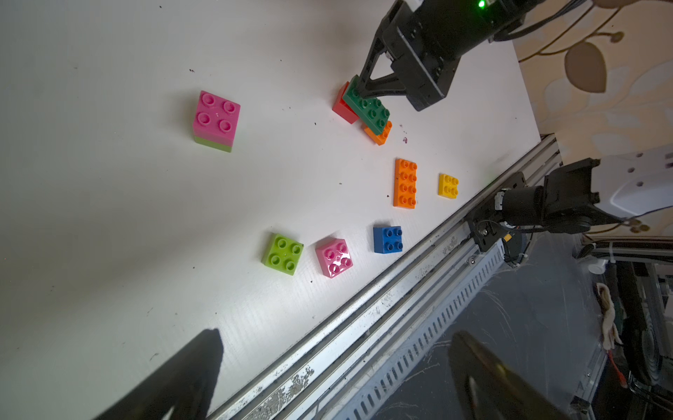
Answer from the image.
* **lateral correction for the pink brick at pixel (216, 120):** Left
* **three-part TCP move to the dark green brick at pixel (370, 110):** 44 mm to the right; 61 mm up; 242 mm forward
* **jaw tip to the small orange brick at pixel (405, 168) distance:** 275 mm
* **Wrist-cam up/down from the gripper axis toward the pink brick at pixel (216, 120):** Up
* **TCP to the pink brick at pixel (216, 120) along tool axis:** 145 mm
